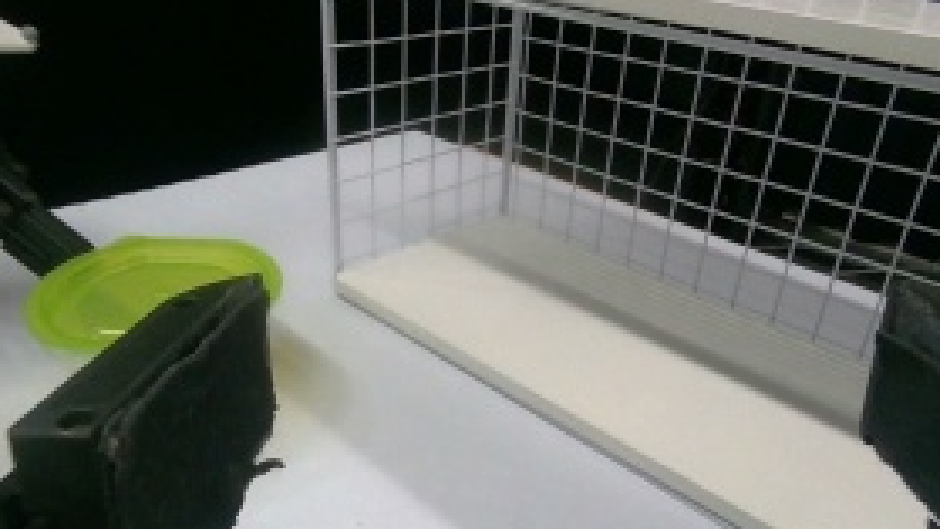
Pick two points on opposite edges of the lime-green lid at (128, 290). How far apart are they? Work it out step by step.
Physical size ~ 10.5 cm
Opposite edges: (29, 320), (264, 249)
Size in pixels = sqrt((264 - 29)**2 + (320 - 249)**2) = 245 px
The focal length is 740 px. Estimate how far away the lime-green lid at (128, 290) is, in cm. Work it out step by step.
Depth = focal length * physical size / size in pixels = 740 * 10.5 / 245 = 31.7 cm
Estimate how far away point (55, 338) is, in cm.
28.6
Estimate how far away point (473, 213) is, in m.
0.581
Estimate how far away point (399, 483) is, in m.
0.314
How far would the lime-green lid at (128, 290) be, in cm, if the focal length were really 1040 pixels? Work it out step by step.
Depth = focal length * physical size / size in pixels = 1040 * 10.5 / 245 = 44.6 cm
